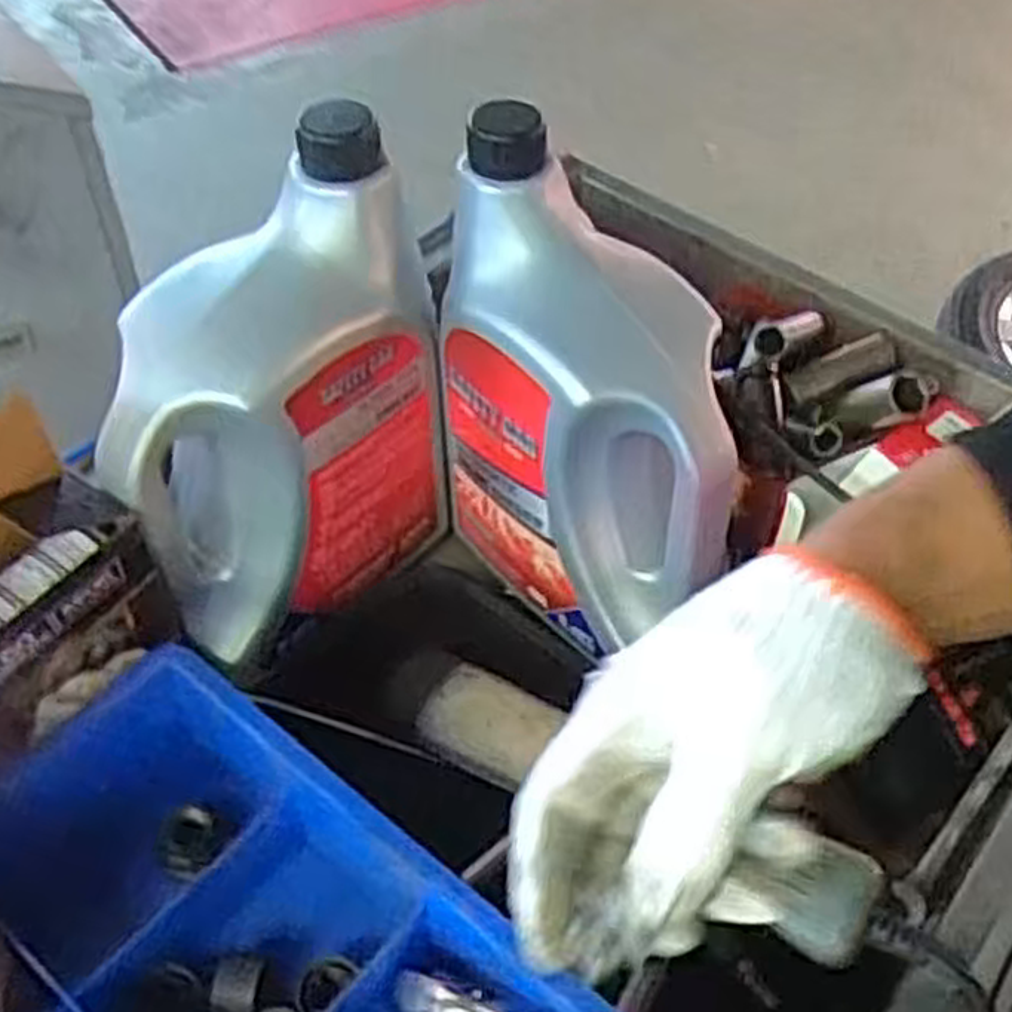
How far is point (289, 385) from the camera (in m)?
0.563
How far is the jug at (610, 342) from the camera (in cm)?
64.1
